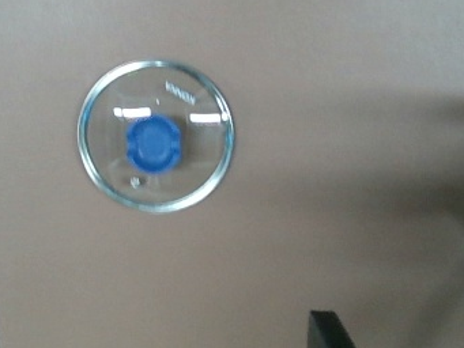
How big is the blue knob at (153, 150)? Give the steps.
True span ~ 6.0 cm
Edges: (153, 116), (153, 173)
Span in the image = 173 - 116 = 57 px
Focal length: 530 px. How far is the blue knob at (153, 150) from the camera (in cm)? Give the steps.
Depth = focal length * true span / span in the image = 530 * 6.0 / 57 = 55.8 cm
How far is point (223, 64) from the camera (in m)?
0.581
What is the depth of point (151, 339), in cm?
63.9
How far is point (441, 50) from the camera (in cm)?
57.7
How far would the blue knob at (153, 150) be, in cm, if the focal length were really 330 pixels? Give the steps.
Depth = focal length * true span / span in the image = 330 * 6.0 / 57 = 34.7 cm
